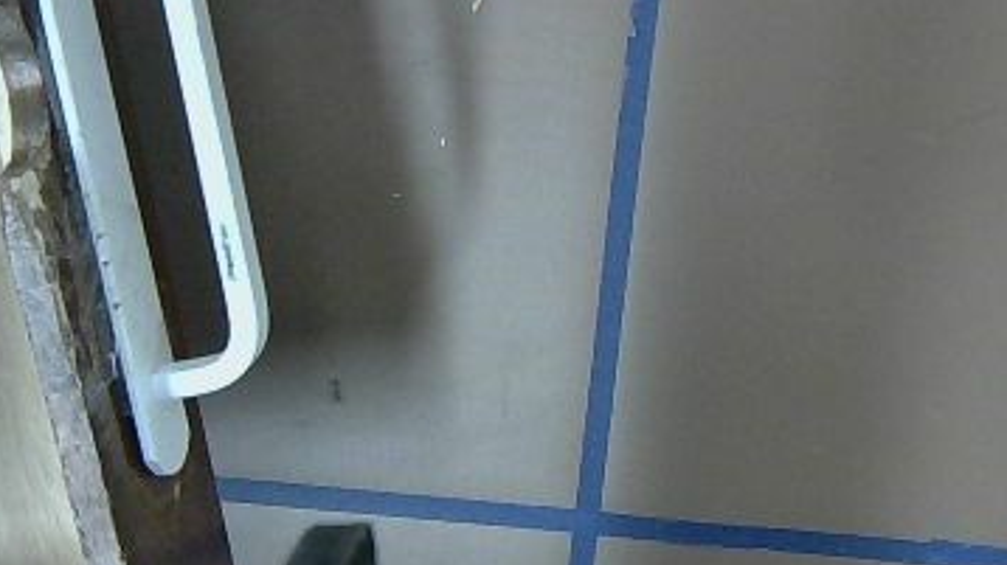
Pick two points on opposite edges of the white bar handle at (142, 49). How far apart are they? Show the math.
Physical size ≈ 3.6 cm
Edge pixels: (54, 68), (208, 35)
Size in the image = √((208 − 54)² + (68 − 35)²) = 157 px
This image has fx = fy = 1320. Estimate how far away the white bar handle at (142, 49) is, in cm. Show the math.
Distance = focal length × physical size / size in the image = 1320 × 3.6 / 157 = 30.3 cm
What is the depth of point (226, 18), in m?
0.475
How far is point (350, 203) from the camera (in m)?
0.488
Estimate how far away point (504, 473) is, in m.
0.509
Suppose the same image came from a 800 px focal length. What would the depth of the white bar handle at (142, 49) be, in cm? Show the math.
Distance = focal length × physical size / size in the image = 800 × 3.6 / 157 = 18.3 cm
